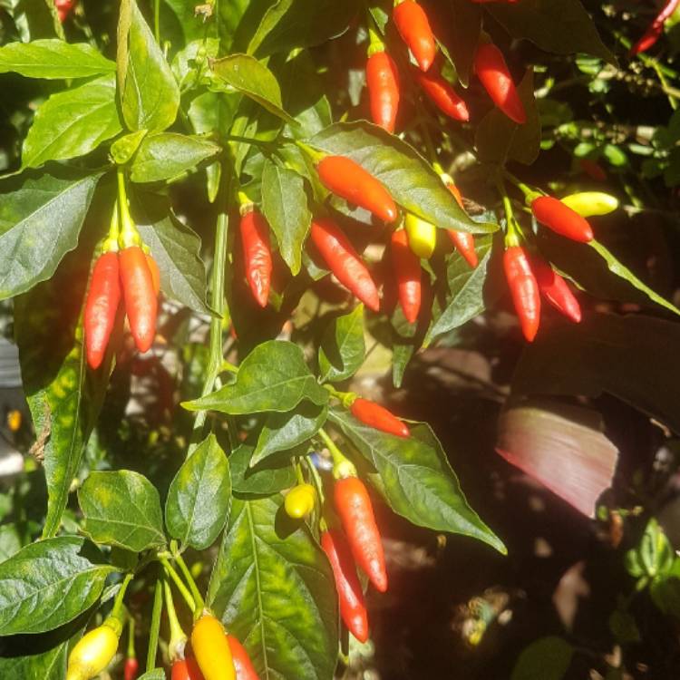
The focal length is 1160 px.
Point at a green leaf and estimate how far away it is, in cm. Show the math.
Pixel: (58, 377)
Edges: (55, 532), (66, 257)
Size in the image = sqrt((66 - 55)^2 + (532 - 257)^2) = 275 px
Physical size ≈ 9.0 cm
Distance from the camera = focal length * physical size / size in the image = 1160 * 9.0 / 275 = 38.0 cm
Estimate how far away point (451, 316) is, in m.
0.395
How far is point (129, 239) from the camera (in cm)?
32.9
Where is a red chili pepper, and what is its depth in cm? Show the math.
Pixel: (102, 306)
Edges: (92, 367), (110, 251)
Size in the image = sqrt((110 - 92)^2 + (367 - 251)^2) = 117 px
Physical size ≈ 3.3 cm
Distance from the camera = focal length * physical size / size in the image = 1160 * 3.3 / 117 = 32.7 cm
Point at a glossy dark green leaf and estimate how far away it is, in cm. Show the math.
Pixel: (399, 172)
Edges: (332, 125), (484, 232)
Size in the image = sqrt((484 - 332)^2 + (232 - 125)^2) = 186 px
Physical size ≈ 5.3 cm
Distance from the camera = focal length * physical size / size in the image = 1160 * 5.3 / 186 = 33.1 cm
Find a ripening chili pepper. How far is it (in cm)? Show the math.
Pixel: (361, 529)
Edges: (344, 478), (382, 592)
Size in the image = sqrt((382 - 344)^2 + (592 - 478)^2) = 120 px
Physical size ≈ 3.7 cm
Distance from the camera = focal length * physical size / size in the image = 1160 * 3.7 / 120 = 35.8 cm
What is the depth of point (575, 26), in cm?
35.2
